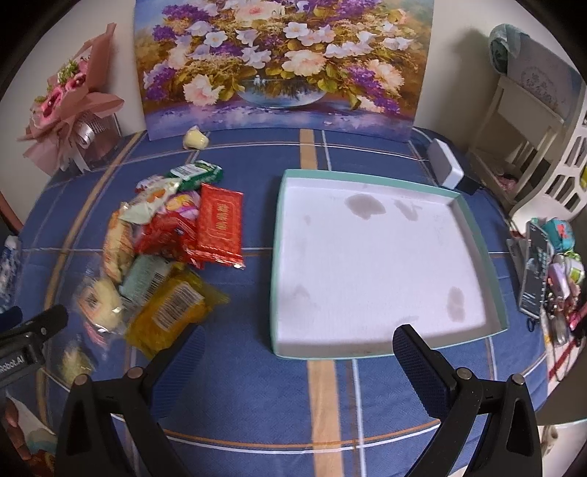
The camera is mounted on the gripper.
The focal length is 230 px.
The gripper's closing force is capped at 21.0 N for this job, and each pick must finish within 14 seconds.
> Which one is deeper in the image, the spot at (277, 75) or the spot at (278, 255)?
the spot at (277, 75)
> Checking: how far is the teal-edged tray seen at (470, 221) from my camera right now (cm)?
27.4 cm
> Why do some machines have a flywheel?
A flywheel stores rotational energy and helps keep the machine's speed steady.
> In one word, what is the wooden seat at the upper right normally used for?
Sitting
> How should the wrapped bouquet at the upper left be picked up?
Gently, without crushing the wrapping
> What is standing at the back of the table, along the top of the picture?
A colourful floral painting
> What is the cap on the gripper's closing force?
The closing force is capped at 21.0 N.
